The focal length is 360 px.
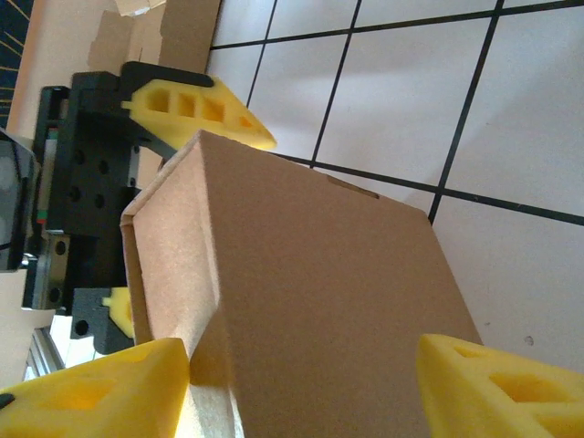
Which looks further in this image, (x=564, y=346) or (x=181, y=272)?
(x=564, y=346)

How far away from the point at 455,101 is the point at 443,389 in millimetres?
174

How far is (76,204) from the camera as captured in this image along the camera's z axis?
0.509ft

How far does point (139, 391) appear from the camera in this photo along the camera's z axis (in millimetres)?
68

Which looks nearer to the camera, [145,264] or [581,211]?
[145,264]

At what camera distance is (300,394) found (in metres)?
0.083

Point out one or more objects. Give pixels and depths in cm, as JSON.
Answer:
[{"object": "box panel", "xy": [319, 292], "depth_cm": 10.5}]

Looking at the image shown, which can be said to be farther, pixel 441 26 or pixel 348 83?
pixel 348 83

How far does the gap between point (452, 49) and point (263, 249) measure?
185 millimetres

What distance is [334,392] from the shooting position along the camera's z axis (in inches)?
3.56

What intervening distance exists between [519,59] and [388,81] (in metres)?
0.075

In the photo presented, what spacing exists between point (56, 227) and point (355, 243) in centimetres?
12.4

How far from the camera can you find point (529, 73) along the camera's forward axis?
0.587ft

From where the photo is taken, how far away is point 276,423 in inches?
2.96

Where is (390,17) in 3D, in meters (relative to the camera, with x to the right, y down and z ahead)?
(0.066, -0.138, 0.240)

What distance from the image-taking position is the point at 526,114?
7.01 inches

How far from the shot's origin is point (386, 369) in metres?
0.110

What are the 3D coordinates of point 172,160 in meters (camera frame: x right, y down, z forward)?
(-0.034, -0.018, 0.104)
